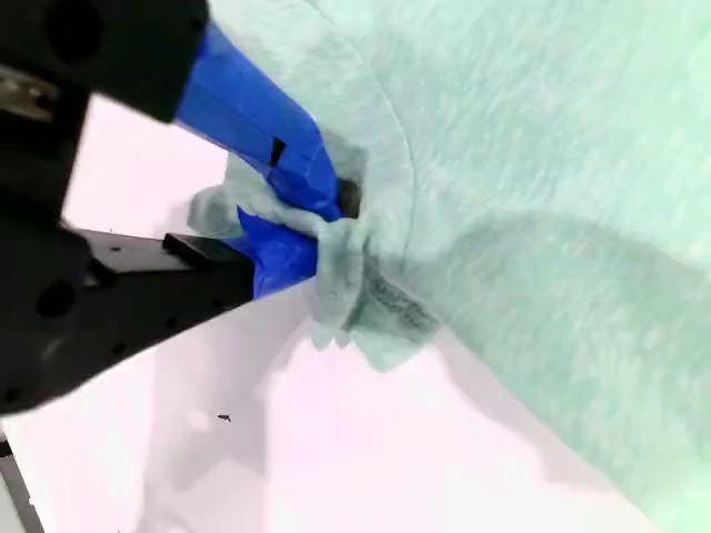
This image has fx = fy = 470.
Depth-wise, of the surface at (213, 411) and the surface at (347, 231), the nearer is the surface at (347, 231).
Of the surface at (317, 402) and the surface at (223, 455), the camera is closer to the surface at (317, 402).
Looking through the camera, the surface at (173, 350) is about 18.1 cm away.
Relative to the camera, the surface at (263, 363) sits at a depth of 15.3 cm.
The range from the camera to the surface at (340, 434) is 13.6 cm.
